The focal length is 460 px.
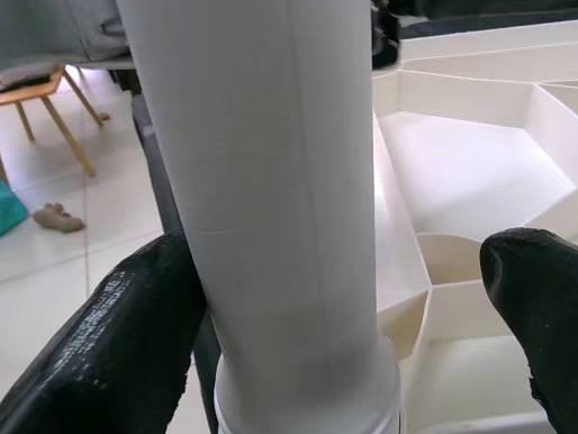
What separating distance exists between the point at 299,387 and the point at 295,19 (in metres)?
0.067

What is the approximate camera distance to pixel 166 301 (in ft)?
0.241

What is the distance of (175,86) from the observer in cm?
6.4

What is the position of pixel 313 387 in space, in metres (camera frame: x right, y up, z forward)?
(0.005, -0.034, 0.091)

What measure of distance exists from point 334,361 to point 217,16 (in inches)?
2.56

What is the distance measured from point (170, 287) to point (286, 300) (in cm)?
1.9

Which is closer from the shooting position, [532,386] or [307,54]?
[307,54]

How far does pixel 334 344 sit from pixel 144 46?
0.200 feet

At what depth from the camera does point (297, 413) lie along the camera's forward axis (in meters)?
0.093

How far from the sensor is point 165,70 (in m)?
0.064

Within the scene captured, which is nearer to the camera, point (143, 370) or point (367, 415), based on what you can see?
point (143, 370)

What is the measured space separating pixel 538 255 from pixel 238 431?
0.072 meters

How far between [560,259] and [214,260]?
0.060 metres

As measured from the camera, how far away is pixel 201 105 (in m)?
0.064

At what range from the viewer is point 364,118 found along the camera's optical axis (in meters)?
0.073

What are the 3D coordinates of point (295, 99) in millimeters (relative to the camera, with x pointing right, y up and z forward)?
(1, 16, 63)

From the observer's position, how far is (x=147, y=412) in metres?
0.069

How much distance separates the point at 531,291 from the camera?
0.082m

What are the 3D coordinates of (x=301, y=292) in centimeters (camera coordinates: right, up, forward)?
(0.2, -1.3, 7.9)

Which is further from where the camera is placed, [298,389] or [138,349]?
[298,389]

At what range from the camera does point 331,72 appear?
0.064 m
